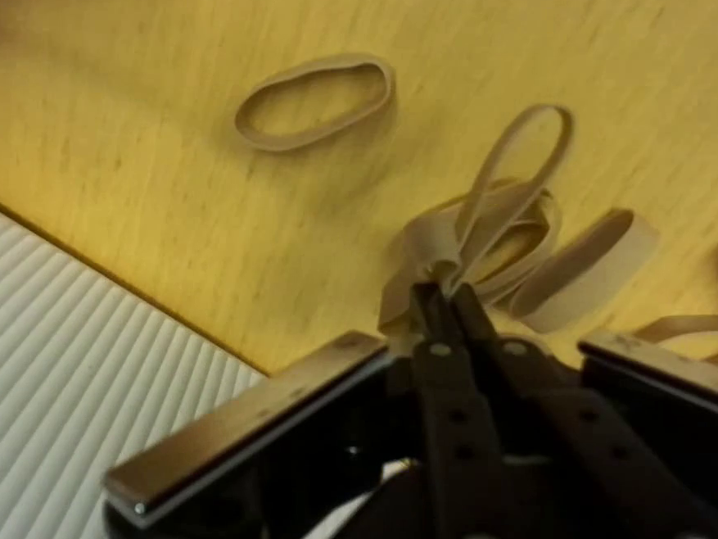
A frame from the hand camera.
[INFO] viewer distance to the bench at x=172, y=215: 23.1 centimeters
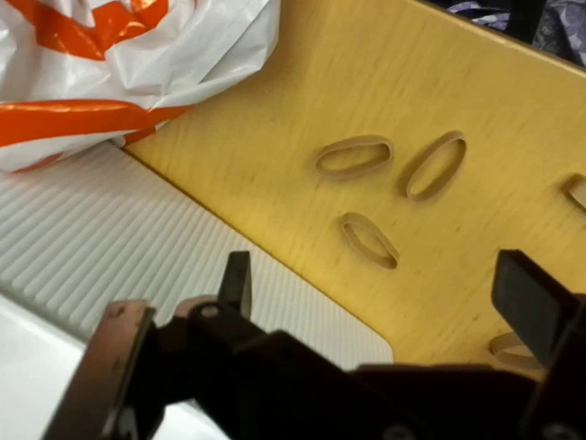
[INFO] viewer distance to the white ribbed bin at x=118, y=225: 29.1 centimeters
